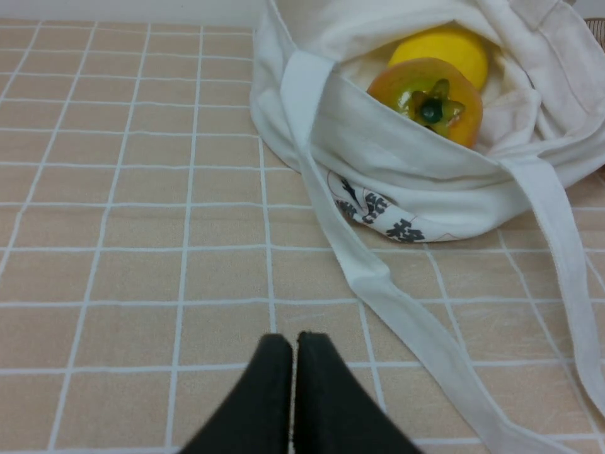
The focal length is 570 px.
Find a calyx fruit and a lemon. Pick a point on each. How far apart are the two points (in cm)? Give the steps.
Calyx fruit: pixel (426, 101), depth ≈ 33.2 cm
Lemon: pixel (442, 46), depth ≈ 40.1 cm
Offset across the image ≈ 6.1 cm
Depth offset = 40.1 - 33.2 = 6.9 cm
Distance = √(offset across the image² + depth offset²) = √(6.1² + 6.9²) = 9.2 cm
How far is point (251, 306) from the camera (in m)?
0.300
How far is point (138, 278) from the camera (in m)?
0.309
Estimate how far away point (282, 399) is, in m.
0.088
